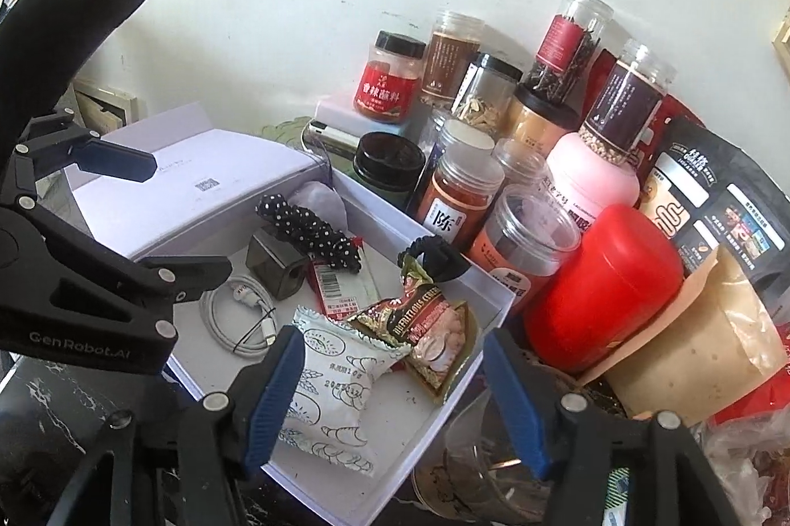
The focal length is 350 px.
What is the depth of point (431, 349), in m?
0.236
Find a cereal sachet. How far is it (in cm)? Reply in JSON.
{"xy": [431, 328], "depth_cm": 23.8}
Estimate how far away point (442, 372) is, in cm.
23.6
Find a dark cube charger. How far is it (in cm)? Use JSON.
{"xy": [276, 265], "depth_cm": 25.8}
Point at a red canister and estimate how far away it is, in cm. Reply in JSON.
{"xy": [606, 284], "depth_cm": 24.6}
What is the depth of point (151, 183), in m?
0.284
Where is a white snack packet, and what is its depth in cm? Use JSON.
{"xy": [333, 391], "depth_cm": 19.0}
